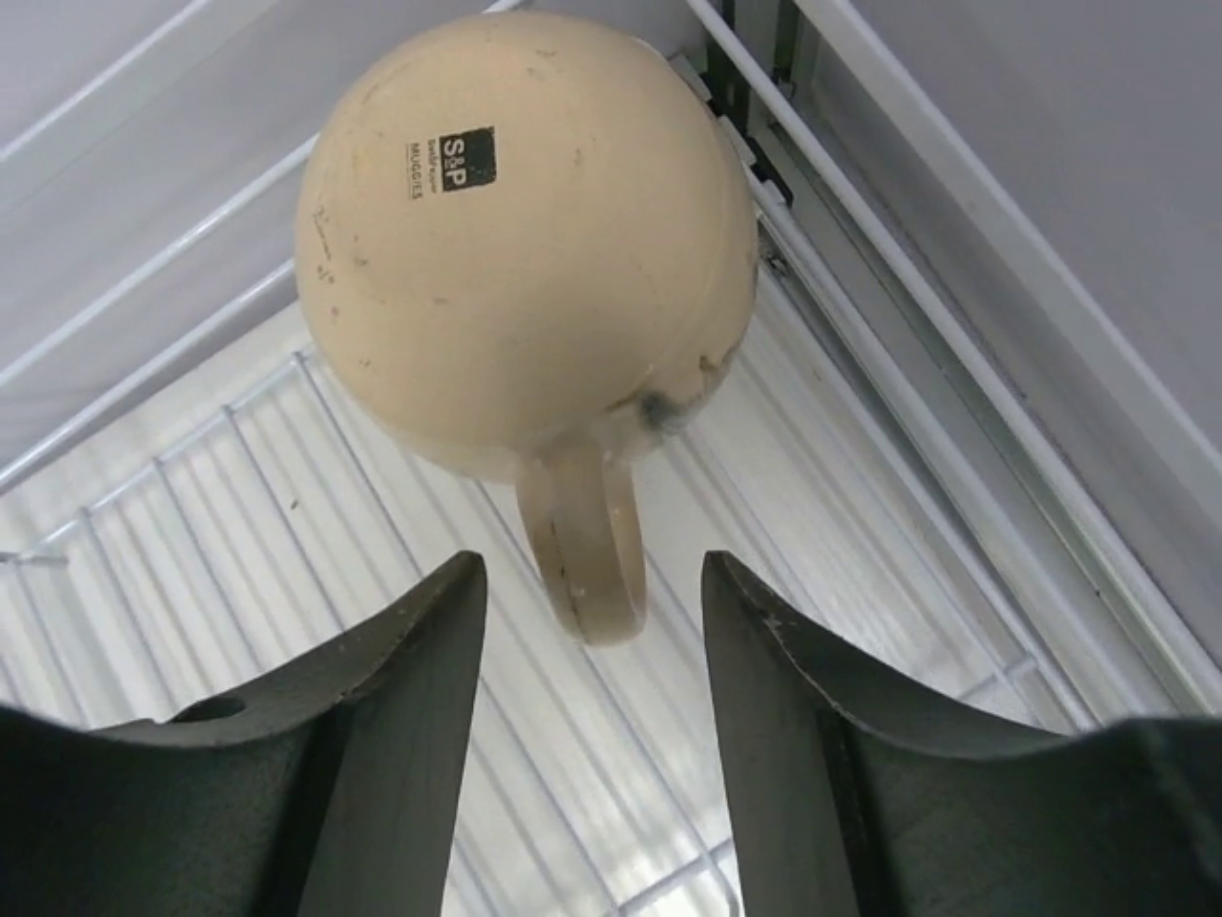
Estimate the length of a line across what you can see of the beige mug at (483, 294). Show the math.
Real span ≈ 8.7 cm
Edge pixels: (297, 229), (722, 379)
Apparent span = √((722 − 297)² + (379 − 229)²) = 451 px
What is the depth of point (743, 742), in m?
0.107
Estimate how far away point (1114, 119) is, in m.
0.145
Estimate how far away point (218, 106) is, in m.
0.184
